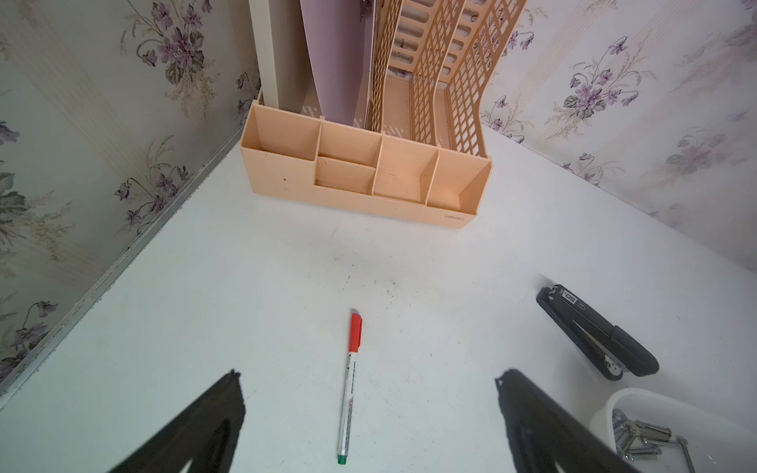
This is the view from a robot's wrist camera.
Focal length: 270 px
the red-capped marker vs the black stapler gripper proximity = red-capped marker
